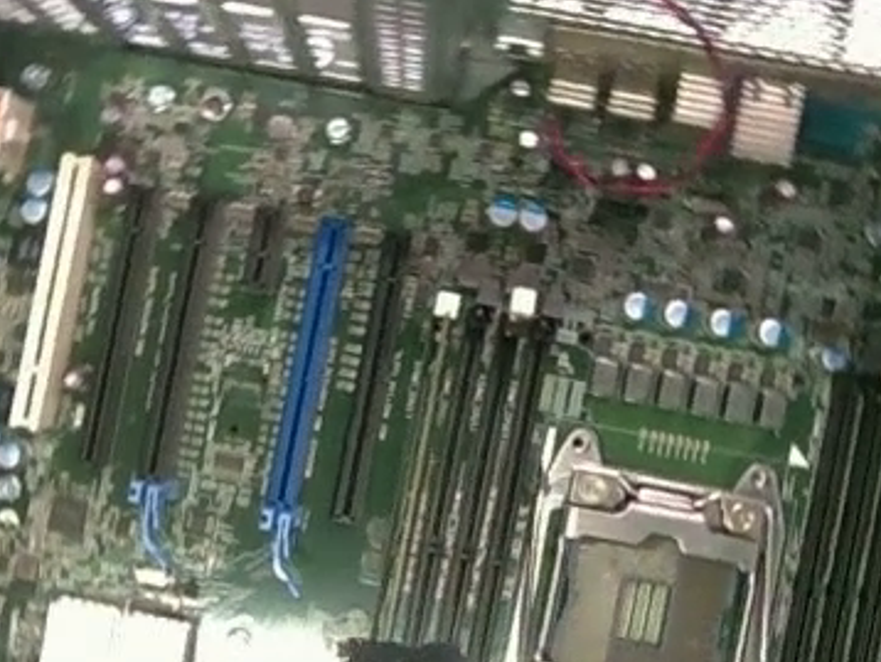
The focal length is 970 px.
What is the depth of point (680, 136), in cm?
28.8
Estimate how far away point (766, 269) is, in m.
0.301
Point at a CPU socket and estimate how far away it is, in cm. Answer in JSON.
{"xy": [648, 596], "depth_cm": 29.7}
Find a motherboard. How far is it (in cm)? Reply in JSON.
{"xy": [330, 365], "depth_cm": 30.6}
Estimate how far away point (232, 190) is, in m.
0.311
